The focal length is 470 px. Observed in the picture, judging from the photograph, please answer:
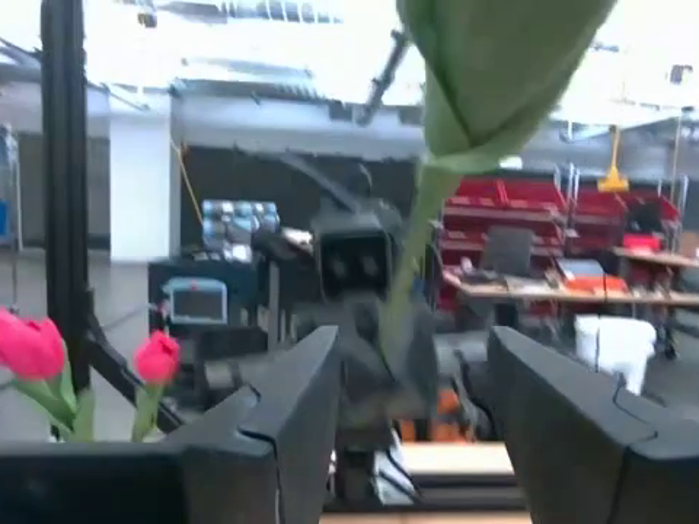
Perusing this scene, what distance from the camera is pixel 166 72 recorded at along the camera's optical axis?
4.571 meters

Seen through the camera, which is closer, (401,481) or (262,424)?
(262,424)

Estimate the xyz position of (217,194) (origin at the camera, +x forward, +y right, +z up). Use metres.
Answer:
(4.053, -1.117, 0.575)

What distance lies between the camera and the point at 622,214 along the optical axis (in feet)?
14.312

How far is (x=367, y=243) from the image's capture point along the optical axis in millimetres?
281

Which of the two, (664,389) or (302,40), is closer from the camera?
(664,389)

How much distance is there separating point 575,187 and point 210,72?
3.736 meters

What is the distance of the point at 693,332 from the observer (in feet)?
11.615

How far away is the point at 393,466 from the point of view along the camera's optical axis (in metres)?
0.692

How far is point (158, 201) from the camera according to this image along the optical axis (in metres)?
4.831

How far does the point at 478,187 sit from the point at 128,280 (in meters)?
3.555

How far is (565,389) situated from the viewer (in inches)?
2.87

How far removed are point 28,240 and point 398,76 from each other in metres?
3.960

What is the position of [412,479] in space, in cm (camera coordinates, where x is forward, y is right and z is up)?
(68.0, 9.3, -31.8)

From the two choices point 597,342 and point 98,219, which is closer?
point 597,342

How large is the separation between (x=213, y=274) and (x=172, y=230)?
2.472 meters

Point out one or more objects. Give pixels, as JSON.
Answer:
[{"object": "stem", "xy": [396, 313]}]

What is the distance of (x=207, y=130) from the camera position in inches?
185.56
